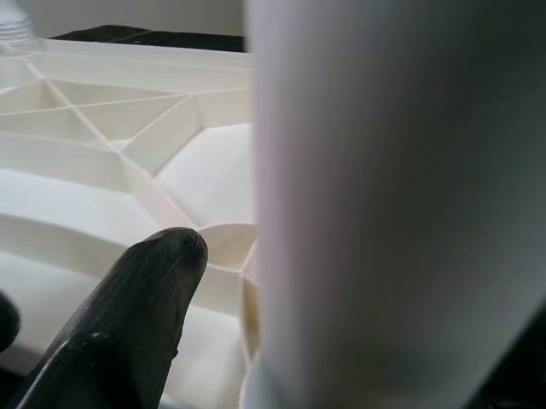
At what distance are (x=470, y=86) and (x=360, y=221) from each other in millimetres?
28

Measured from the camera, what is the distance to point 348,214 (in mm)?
68

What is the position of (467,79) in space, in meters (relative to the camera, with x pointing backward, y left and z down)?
(-0.049, -0.028, -0.017)

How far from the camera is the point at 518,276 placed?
2.35 inches

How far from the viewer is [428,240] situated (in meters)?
0.057

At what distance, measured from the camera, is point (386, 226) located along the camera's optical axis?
6.1 centimetres

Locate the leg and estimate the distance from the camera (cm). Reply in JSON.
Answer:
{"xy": [392, 205], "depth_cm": 5.9}

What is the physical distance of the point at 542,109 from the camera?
0.049 metres

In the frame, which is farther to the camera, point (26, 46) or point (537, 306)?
point (26, 46)

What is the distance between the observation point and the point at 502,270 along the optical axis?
5.8cm

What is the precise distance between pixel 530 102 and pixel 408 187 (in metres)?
0.020

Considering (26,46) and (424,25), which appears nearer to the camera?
(424,25)

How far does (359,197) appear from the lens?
0.213ft

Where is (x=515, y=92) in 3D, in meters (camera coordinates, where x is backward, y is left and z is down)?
(-0.048, -0.034, -0.015)

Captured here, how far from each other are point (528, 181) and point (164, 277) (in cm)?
6.8

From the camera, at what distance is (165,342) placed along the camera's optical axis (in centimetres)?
6.9
